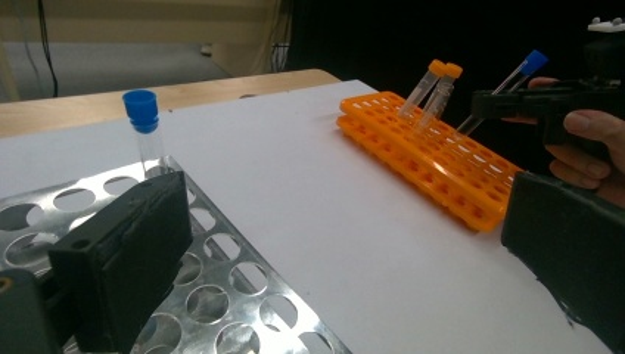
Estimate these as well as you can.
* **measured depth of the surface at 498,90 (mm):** 328
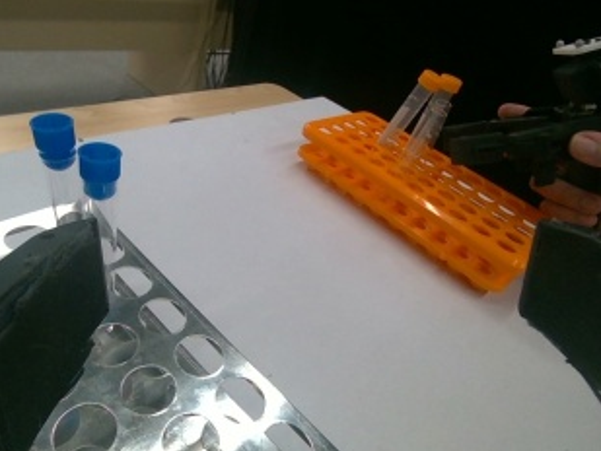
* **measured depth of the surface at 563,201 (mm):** 370
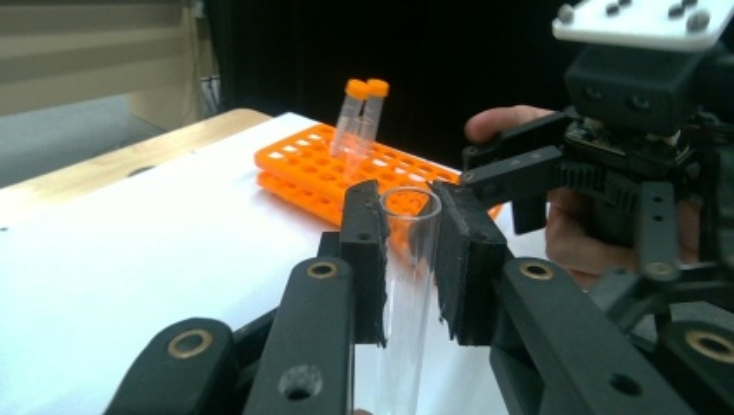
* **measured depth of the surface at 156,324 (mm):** 265
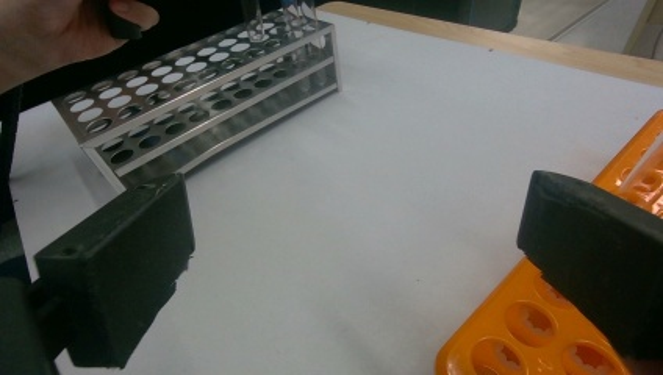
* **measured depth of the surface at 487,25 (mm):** 1592
